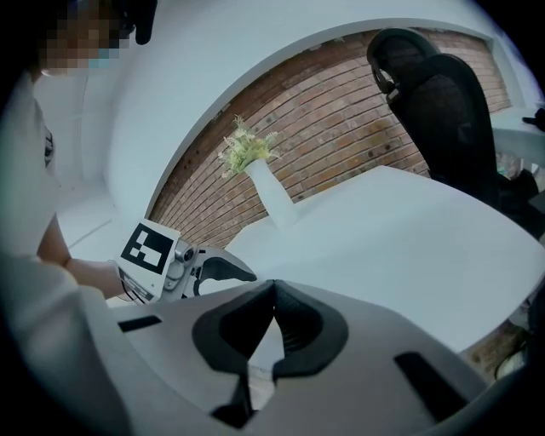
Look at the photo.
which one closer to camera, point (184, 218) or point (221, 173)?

Point (221, 173).

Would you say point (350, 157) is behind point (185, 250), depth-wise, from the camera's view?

Yes

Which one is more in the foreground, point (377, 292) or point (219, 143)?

Point (377, 292) sits closer.

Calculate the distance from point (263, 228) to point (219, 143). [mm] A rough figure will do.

Approximately 638 mm.

